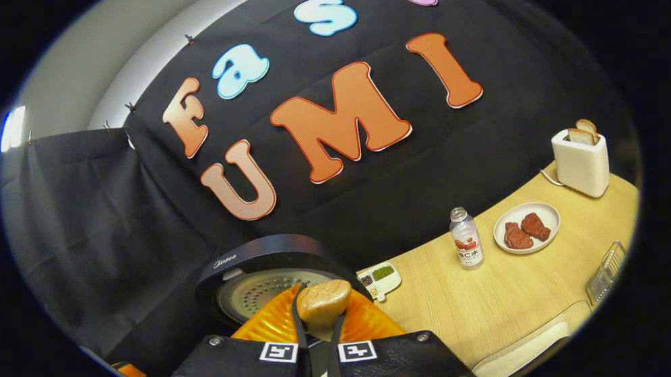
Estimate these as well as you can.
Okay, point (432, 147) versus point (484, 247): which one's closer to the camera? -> Point (484, 247)
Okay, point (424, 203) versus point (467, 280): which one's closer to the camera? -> Point (467, 280)
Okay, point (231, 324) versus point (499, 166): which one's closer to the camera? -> Point (231, 324)
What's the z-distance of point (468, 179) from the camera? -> ~0.652 metres
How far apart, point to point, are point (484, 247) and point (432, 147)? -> ~0.389 metres
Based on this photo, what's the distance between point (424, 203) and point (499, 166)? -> ~0.345 metres
